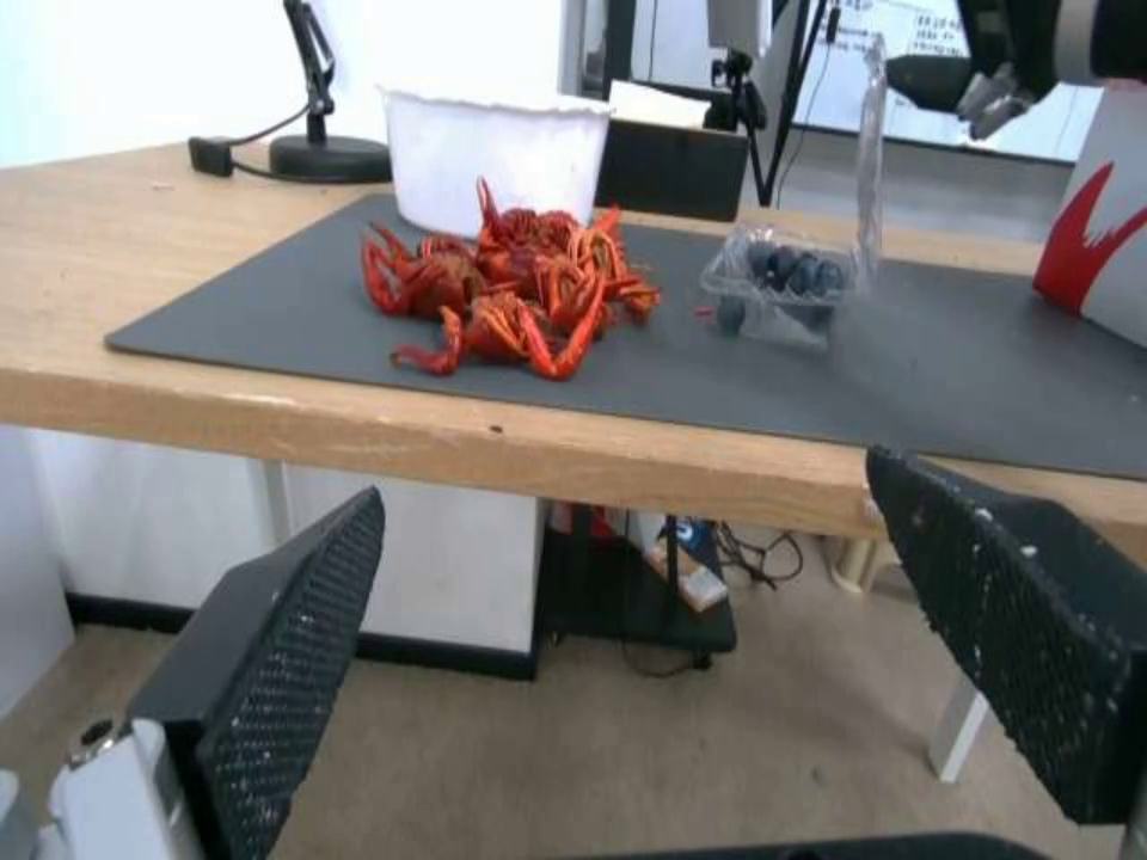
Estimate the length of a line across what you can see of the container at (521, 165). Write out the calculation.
Real size: about 18.4 cm
Endpoints: (393, 161), (599, 169)
Size in pixels = sqrt((599 - 393)^2 + (169 - 161)^2) = 206 px
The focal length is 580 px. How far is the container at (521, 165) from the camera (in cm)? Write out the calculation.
Depth = focal length * real size / size in pixels = 580 * 18.4 / 206 = 51.8 cm
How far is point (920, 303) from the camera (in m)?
0.493
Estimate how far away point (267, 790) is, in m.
0.077
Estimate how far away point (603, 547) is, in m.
1.391
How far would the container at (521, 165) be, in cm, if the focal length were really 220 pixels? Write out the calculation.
Depth = focal length * real size / size in pixels = 220 * 18.4 / 206 = 19.7 cm
